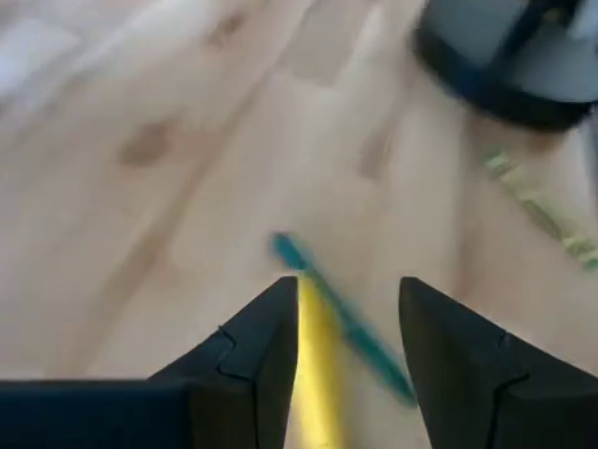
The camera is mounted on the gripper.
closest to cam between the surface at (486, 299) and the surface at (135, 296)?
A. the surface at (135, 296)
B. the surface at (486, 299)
A
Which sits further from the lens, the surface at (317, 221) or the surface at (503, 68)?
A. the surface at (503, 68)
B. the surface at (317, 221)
A
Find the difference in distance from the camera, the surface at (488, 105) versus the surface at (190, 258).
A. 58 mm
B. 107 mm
B
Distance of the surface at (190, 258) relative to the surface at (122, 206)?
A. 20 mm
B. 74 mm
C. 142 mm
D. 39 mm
D
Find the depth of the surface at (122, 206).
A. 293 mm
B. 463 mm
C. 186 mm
C
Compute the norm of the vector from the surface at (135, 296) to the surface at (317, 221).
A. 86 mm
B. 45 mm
A
